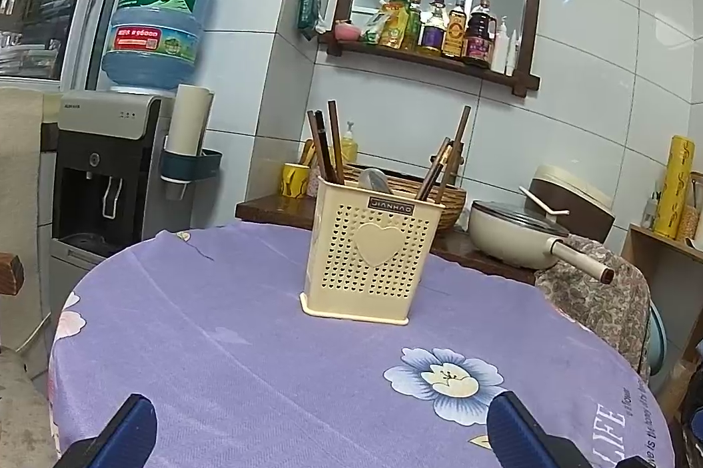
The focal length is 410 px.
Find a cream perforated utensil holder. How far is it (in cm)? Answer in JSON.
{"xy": [364, 253], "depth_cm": 46.3}
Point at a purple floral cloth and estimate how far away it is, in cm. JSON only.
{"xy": [292, 380], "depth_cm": 34.6}
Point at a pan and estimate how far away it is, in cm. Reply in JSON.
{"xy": [520, 237], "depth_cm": 91.0}
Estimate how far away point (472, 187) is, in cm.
134.8
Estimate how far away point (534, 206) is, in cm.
107.7
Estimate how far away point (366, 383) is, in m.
0.36
